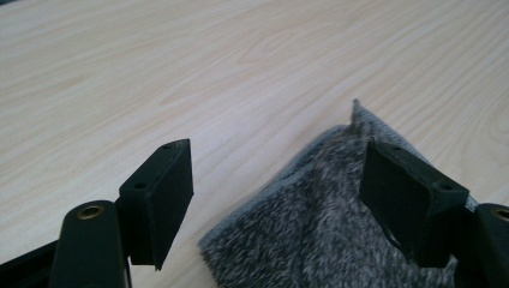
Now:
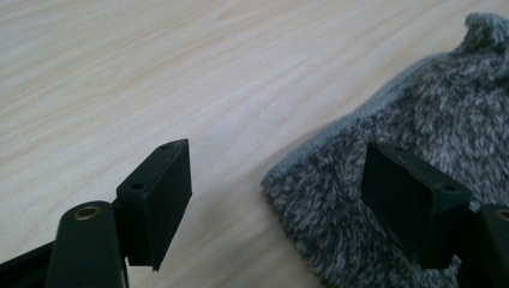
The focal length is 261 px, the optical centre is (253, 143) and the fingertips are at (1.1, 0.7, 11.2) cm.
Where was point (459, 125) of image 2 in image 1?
[344, 188]
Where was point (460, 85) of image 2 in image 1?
[341, 158]
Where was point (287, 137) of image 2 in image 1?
[217, 205]
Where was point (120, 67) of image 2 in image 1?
[76, 152]
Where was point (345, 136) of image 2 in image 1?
[271, 200]
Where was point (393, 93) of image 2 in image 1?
[301, 161]
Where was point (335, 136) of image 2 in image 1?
[261, 201]
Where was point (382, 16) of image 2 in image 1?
[295, 94]
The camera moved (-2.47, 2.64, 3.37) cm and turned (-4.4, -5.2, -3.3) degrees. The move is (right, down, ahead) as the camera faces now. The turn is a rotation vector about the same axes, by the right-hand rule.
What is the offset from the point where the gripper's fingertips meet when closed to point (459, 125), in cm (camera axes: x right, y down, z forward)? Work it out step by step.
Match in image 1: (344, 188)
Lens distortion: small
Without the rotation = (344, 188) rotated by (4.4, 5.2, 3.3) degrees = (368, 175)
Shift in x = 368 - 459 = -91 px
Pixels from centre = 368 - 253 = 115 px
Depth = (focal length * move right - pixels from centre * move ahead) / shift = (261 * (-2.47) - 115 * 3.37) / (-91) = (-644.67 - 387.55) / (-91) = -1032.22 / (-91) = 11.3 cm
Right of the camera = (x - centre x) * depth / focal length = (459 - 253) * 11.3 / 261 = 8.9 cm
Down from the camera = (y - centre y) * depth / focal length = (125 - 143) * 11.3 / 261 = -0.8 cm
From the fingertips = (right, down, depth) - fingertips = (8.9, -0.8, 11.3) - (1.1, 0.7, 11.2) = (7.8, -1.5, 0.1) cm
Would closing now pinch that exact spot? no
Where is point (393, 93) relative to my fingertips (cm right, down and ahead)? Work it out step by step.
Match in image 1: (301, 161)
Lens distortion: small
Without the rotation = (301, 161) rotated by (4.4, 5.2, 3.3) degrees = (325, 145)
Shift in x = 325 - 393 = -68 px
Pixels from centre = 325 - 253 = 72 px
Depth = (focal length * move right - pixels from centre * move ahead) / shift = (261 * (-2.47) - 72 * 3.37) / (-68) = (-644.67 - 242.64) / (-68) = -887.31 / (-68) = 13.0 cm
Right of the camera = (x - centre x) * depth / focal length = (393 - 253) * 13.0 / 261 = 7.0 cm
Down from the camera = (y - centre y) * depth / focal length = (93 - 143) * 13.0 / 261 = -2.5 cm
From the fingertips = (right, down, depth) - fingertips = (7.0, -2.5, 13.0) - (1.1, 0.7, 11.2) = (5.9, -3.2, 1.8) cm
Would closing now pinch that exact spot? no
